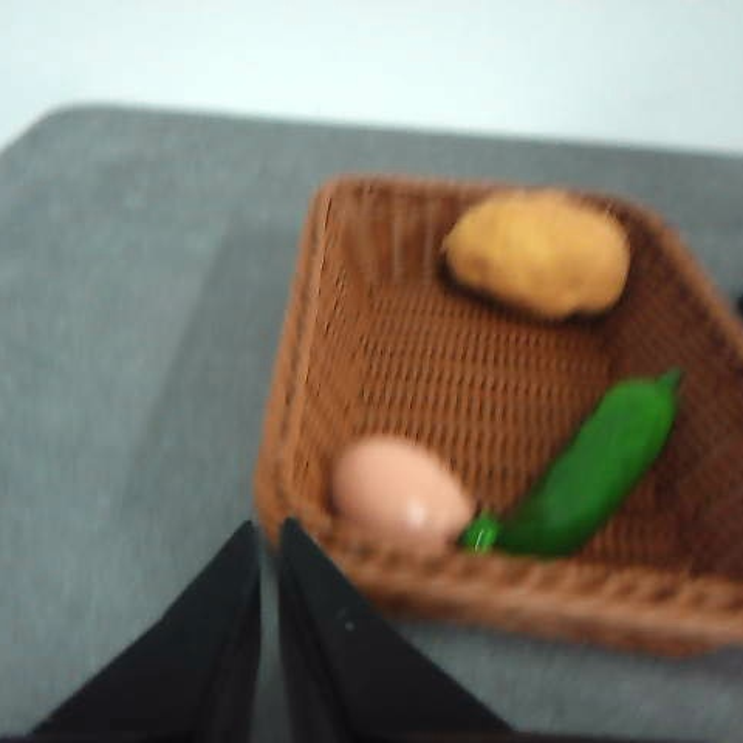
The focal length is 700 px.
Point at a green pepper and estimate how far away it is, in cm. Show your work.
Position in the image: (593, 463)
Edges: (562, 451), (616, 508)
Span in the image = √((616 − 562)² + (508 − 451)²) = 79 px
Actual span ≈ 2.8 cm
Depth = focal length × actual span ÷ span in the image = 700 × 2.8 ÷ 79 = 24.8 cm
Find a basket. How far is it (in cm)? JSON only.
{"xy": [383, 339], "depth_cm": 37.7}
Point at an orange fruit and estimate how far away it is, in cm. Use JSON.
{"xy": [537, 254], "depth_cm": 35.7}
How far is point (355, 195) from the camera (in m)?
0.415
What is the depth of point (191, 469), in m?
0.306
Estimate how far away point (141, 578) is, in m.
0.261
